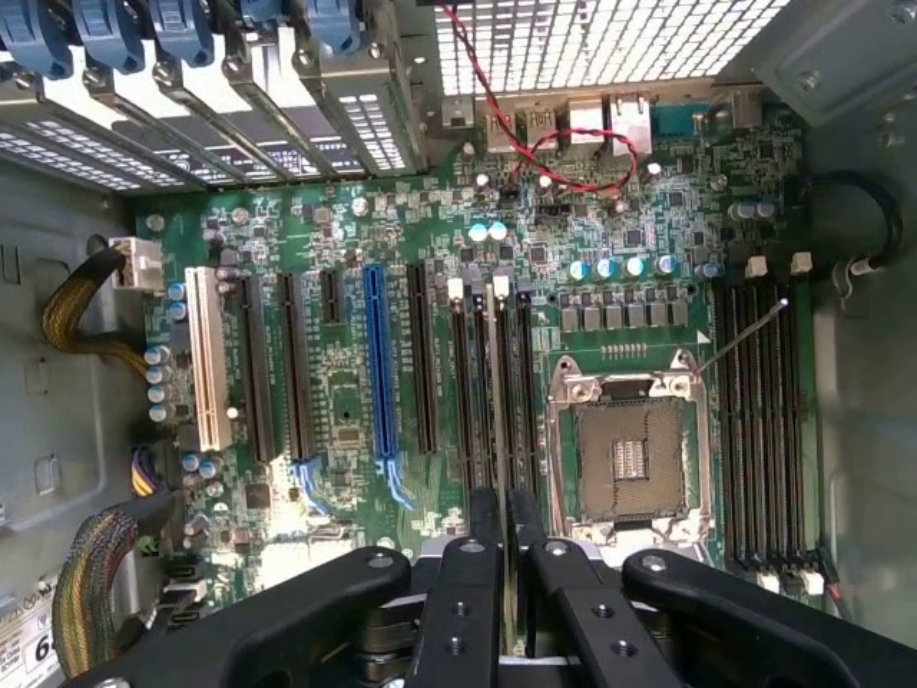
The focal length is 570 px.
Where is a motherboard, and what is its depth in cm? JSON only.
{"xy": [377, 350], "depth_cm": 26.5}
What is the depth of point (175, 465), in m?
0.271
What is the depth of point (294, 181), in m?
0.270
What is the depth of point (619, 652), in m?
0.077
